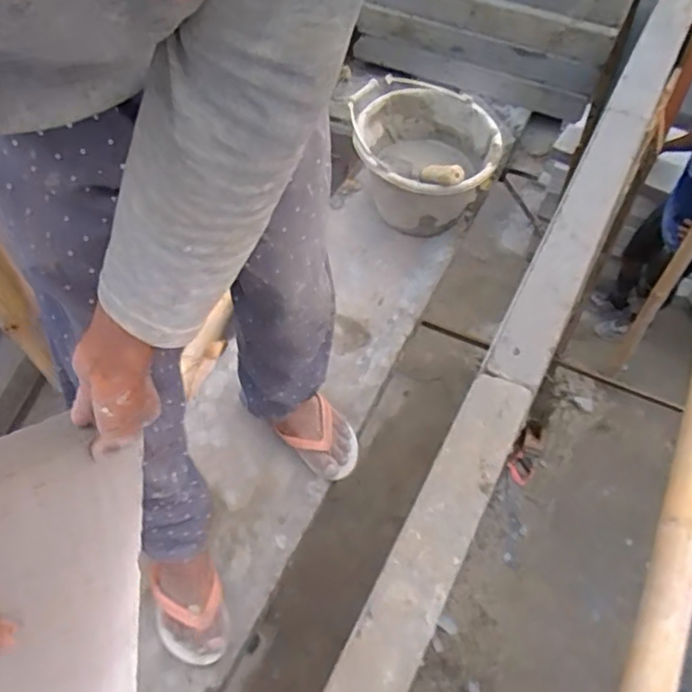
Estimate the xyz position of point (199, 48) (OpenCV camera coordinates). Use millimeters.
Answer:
(-77, -157, 327)

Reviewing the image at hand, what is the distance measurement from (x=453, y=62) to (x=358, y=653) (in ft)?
4.406

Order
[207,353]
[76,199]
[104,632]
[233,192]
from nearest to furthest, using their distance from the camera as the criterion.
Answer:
[233,192], [76,199], [104,632], [207,353]

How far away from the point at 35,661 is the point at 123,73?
0.499 m

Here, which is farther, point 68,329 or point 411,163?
point 411,163

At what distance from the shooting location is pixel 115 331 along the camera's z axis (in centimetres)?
47.7

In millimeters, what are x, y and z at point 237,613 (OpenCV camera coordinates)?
(-167, 410, 947)

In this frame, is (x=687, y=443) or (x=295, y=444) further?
(x=687, y=443)

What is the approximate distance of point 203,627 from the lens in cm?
91.2

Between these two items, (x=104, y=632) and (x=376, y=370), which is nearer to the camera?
(x=104, y=632)

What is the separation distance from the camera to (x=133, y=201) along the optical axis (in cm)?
41.8

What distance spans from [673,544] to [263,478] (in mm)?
720

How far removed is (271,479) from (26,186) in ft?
2.178

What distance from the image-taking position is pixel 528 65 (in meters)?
1.445

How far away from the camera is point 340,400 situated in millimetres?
1137

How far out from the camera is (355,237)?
132.5 cm

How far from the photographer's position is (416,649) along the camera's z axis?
67.4 centimetres

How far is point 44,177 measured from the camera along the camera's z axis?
1.688ft

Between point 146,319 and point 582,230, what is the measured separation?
773mm

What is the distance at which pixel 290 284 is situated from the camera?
0.655 m

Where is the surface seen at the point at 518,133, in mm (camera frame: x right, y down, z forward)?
(429, -527, 1536)

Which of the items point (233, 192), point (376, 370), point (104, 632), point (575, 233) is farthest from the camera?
point (376, 370)

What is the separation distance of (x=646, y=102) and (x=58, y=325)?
1.082 m
